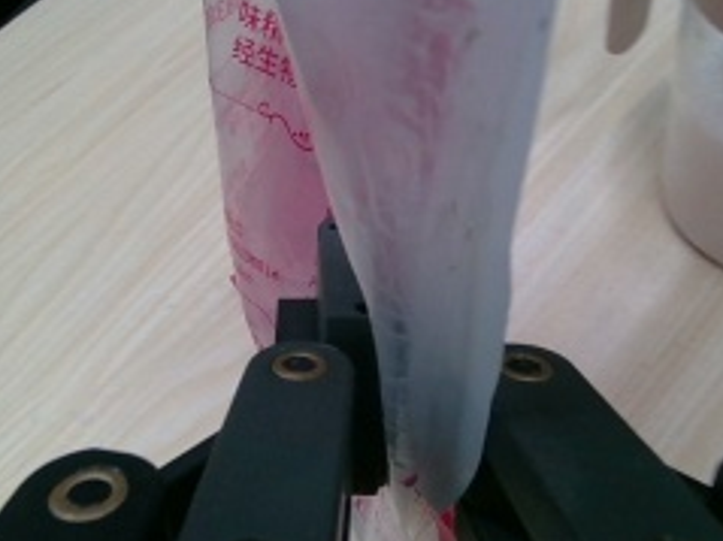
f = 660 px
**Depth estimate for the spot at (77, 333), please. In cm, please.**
25.0 centimeters

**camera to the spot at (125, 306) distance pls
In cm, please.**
25.1 centimeters

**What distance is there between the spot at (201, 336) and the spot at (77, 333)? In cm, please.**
5.6 centimeters

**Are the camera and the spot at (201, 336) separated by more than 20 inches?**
no

